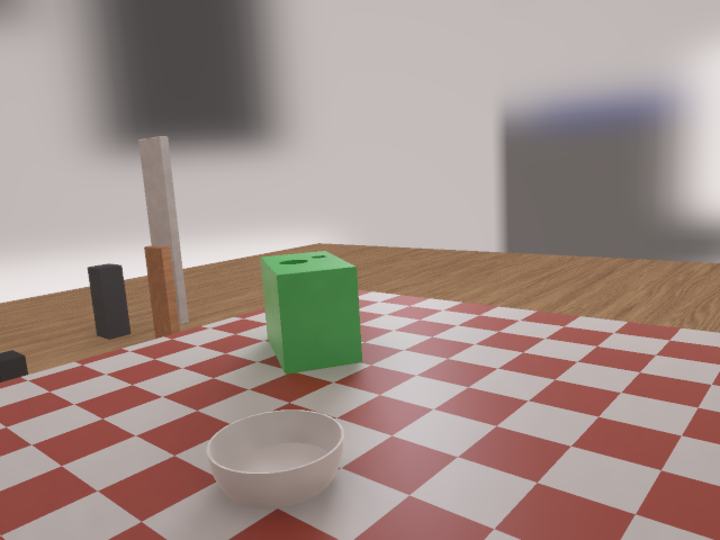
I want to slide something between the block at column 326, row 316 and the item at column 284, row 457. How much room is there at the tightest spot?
Roughly 0.114m
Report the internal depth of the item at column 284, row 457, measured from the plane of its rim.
Roughly 0.017m
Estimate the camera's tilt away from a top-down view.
Roughly 80°
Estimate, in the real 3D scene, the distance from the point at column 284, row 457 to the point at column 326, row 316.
Roughly 0.149m
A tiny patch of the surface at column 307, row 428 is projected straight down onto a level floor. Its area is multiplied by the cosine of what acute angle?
Roughly 76°
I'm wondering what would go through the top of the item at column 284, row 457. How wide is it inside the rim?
Roughly 0.064m
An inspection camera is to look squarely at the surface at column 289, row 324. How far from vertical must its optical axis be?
Roughly 90°
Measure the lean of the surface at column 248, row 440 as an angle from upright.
Roughly 19°
